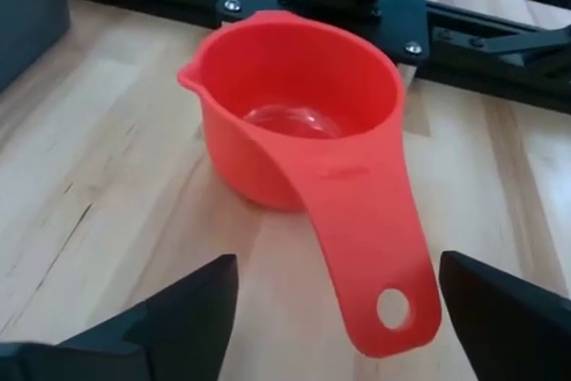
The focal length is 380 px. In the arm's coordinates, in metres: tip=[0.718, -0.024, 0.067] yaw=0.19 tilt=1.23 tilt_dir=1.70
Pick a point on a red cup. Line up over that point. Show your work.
Red cup: at (279, 60)
Where the gripper would land: (338, 268)
Gap right in the picture ≈ -0.025 m
Gap up in the picture ≈ 0.104 m
Picture right, in the arm's axes = (cos(yaw), sin(yaw)) = (cos(0.19), sin(0.19)) = (0.982, 0.189)
Picture up, in the arm's axes = (-sin(yaw), cos(yaw)) = (-0.189, 0.982)
Move = gap right × picture right + gap up × picture up = -0.025 × (0.982, 0.189) + 0.104 × (-0.189, 0.982) = (-0.044, 0.097) m
Goal = tip + move = (0.718, -0.024) + (-0.044, 0.097) = (0.674, 0.073) m
Distance to move = √((-0.044)² + 0.097²) = 0.107 m
Lined up to begin with (within 0.02 m)? 0.107 ≥ 0.02, so no
